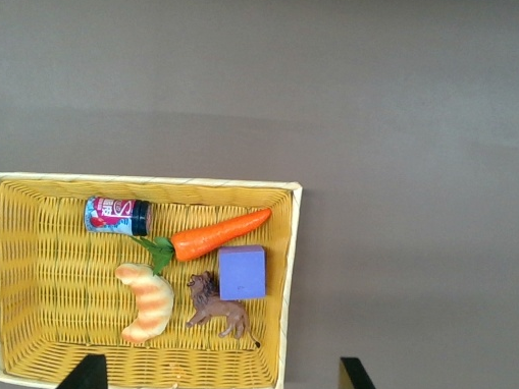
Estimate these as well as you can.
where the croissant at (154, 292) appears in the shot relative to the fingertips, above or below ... Above.
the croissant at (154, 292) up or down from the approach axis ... Down.
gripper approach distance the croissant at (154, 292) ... 0.365 metres.
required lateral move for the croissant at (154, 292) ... Left.
